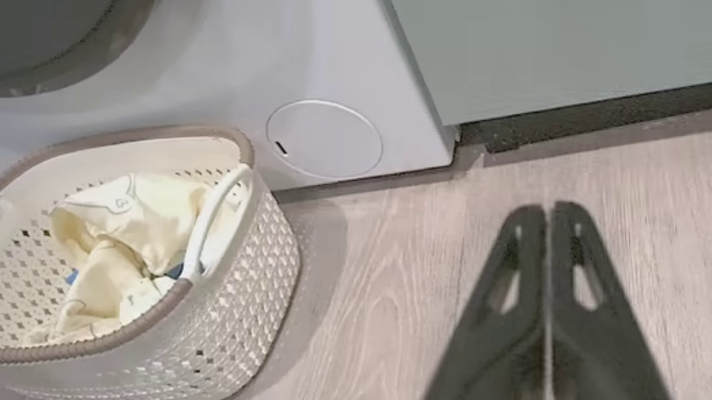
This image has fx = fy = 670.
If I'm looking through this camera, how far away is the spot at (238, 260), in metres? Number only.
Answer:
0.600
From the camera, how far is the spot at (67, 150), in metres? Number only.
Answer:
0.755
depth from camera for the spot at (30, 102)
Measure in metres. Number only.
Answer:
0.725
How far off is the spot at (693, 321) from whoever took this picture, in metres? Number only.
Answer:
0.502
From the camera, how far is the spot at (136, 306), in metres? Number only.
Answer:
0.639
I'd like the distance from the camera to the spot at (324, 366). Measure in metres. Number only.
Answer:
0.631
